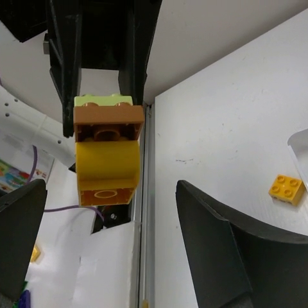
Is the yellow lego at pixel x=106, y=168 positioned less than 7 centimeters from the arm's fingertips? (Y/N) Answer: Y
